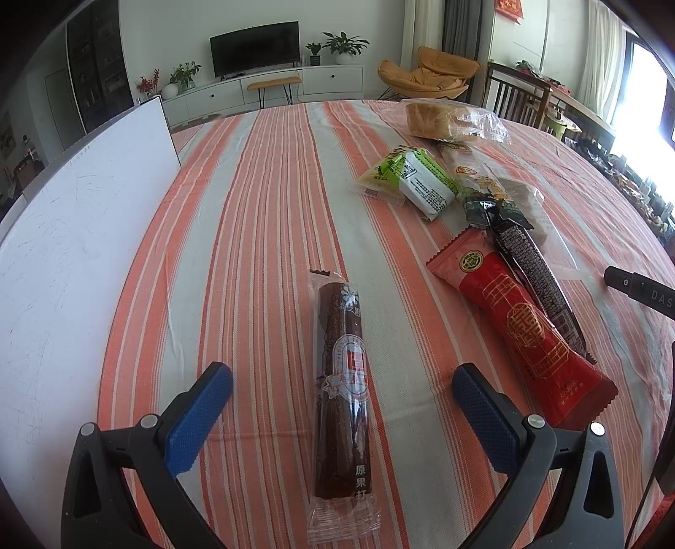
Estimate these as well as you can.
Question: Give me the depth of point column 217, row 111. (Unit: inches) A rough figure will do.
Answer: 75

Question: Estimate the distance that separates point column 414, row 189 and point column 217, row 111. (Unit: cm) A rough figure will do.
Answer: 272

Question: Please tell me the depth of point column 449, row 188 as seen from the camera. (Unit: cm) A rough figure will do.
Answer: 18

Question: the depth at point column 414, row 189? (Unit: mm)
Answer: 170

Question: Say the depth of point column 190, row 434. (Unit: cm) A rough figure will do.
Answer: 7

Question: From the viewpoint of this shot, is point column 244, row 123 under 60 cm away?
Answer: Yes

